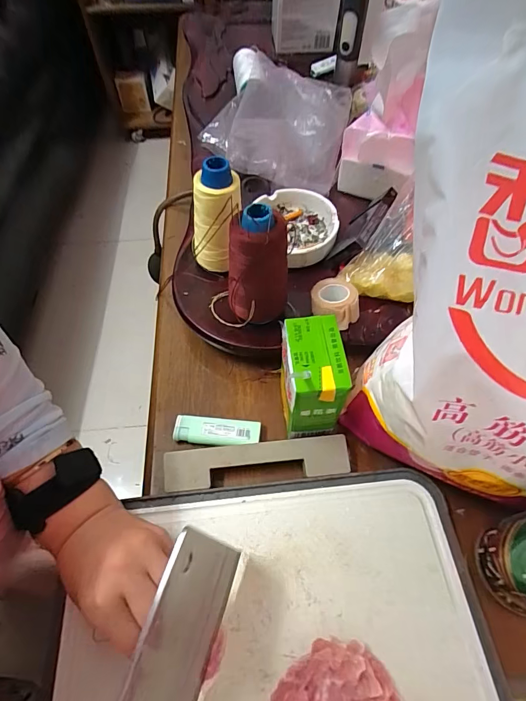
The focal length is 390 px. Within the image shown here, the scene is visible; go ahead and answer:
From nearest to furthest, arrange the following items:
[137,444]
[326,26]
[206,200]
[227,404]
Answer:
[206,200] < [227,404] < [326,26] < [137,444]

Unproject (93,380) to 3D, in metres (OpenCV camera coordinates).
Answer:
(-0.399, 0.071, 0.931)

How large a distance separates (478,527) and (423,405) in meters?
0.180

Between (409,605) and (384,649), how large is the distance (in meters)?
0.034

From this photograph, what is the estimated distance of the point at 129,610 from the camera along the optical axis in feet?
0.754

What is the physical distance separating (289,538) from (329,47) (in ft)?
2.326

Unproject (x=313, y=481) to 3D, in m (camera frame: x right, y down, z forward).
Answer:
(0.043, 0.110, 0.330)

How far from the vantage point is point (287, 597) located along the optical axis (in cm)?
28.5

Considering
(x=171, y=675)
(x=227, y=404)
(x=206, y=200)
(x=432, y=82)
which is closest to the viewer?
(x=432, y=82)

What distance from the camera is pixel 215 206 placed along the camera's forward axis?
350mm

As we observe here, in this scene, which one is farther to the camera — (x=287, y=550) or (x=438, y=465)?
(x=287, y=550)

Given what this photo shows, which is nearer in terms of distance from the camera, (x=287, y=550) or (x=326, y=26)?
(x=287, y=550)

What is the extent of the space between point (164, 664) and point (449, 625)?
0.201 metres

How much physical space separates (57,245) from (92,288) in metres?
0.186

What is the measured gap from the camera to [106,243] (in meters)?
1.195

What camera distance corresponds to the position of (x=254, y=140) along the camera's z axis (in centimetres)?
48.5

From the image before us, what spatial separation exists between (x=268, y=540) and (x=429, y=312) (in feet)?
0.703

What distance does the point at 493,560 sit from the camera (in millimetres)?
283

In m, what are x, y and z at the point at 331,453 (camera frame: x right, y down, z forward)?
(0.059, 0.088, 0.339)

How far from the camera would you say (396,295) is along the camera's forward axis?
1.272 ft

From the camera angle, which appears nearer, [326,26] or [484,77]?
[484,77]

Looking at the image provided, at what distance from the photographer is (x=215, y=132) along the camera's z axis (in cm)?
50.2

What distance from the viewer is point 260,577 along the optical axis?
292 millimetres
